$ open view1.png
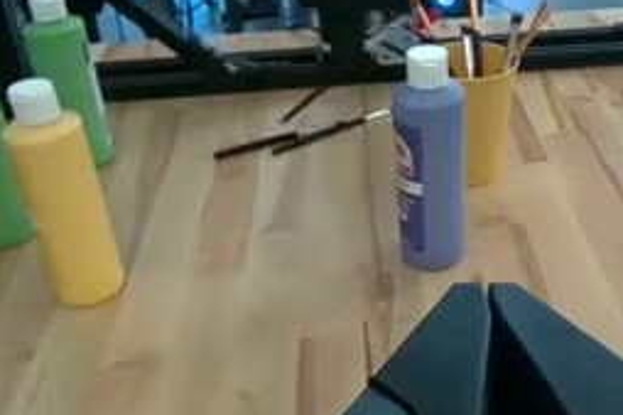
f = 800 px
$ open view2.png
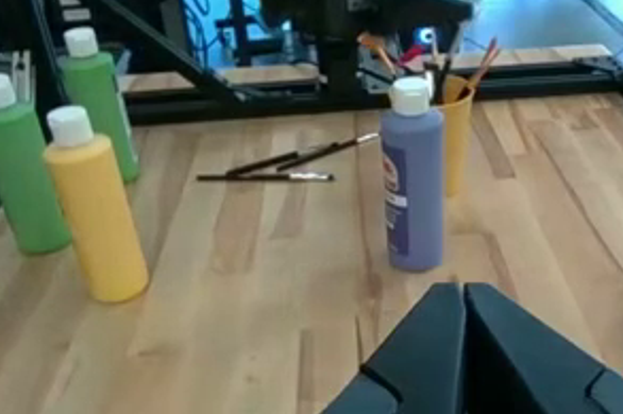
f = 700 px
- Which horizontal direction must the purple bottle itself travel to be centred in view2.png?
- Left.
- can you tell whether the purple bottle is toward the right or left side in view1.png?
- Right.
